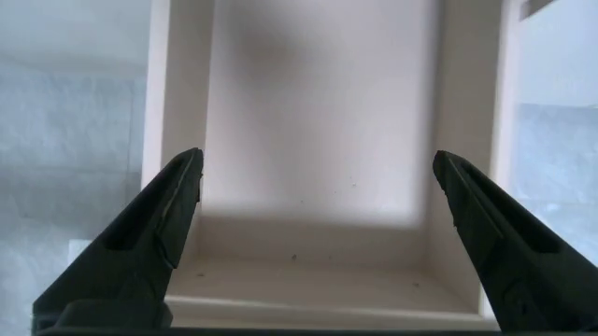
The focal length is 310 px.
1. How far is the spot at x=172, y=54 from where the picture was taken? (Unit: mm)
333 mm.
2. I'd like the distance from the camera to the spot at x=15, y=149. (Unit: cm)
81.6 cm.
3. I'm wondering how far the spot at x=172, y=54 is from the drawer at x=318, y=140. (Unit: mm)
202 mm.
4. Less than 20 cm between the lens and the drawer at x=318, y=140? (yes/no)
No.
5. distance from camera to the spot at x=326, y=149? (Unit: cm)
41.2 cm.
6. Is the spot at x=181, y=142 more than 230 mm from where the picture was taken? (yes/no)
Yes.
